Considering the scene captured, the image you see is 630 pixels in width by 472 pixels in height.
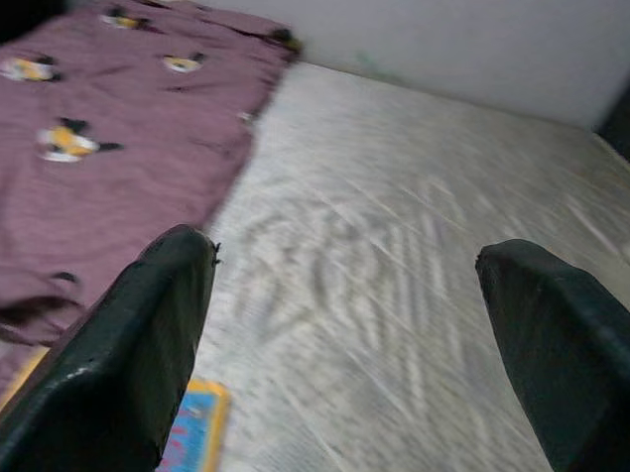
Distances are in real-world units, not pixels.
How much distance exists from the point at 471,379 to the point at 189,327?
52.7 cm

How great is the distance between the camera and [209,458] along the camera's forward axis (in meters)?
0.38

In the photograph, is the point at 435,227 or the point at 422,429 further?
the point at 435,227

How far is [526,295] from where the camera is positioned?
0.267ft

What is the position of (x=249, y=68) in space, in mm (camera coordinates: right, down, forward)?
(-179, -458, 1092)

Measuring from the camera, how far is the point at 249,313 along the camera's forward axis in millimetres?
533

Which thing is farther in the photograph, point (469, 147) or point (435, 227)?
point (469, 147)

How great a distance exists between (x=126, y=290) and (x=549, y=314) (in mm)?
75

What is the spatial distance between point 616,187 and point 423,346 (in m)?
0.93

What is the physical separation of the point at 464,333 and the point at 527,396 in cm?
54.2

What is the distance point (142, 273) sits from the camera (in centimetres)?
7.3

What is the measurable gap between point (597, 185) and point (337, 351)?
3.226ft

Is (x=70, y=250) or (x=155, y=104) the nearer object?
(x=70, y=250)

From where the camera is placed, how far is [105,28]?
3.639 feet

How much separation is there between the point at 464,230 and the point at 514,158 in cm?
46.4

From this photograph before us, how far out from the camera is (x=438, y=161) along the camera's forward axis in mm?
989

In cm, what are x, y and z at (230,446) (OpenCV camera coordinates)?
(-8.5, 21.4, 40.6)

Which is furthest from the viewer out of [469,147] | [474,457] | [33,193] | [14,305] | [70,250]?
[469,147]

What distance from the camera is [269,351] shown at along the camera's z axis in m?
0.50

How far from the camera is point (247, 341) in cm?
50.1

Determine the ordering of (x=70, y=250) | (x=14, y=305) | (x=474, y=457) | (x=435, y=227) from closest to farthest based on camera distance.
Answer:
(x=14, y=305), (x=474, y=457), (x=70, y=250), (x=435, y=227)

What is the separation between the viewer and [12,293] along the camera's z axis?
1.254ft

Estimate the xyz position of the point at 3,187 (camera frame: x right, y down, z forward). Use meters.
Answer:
(-0.453, -0.070, 0.580)
